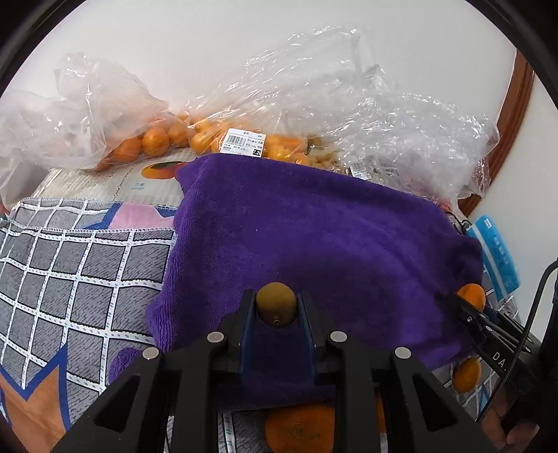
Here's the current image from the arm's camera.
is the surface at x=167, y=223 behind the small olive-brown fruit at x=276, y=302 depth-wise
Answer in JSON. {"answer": true}
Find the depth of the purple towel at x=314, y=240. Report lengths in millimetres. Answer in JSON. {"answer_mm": 192}
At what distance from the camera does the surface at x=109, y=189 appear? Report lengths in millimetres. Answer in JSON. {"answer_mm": 179}
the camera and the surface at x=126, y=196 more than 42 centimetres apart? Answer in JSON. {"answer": false}
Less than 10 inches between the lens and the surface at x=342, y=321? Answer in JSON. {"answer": true}
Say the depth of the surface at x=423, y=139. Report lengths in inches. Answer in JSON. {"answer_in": 8.5}
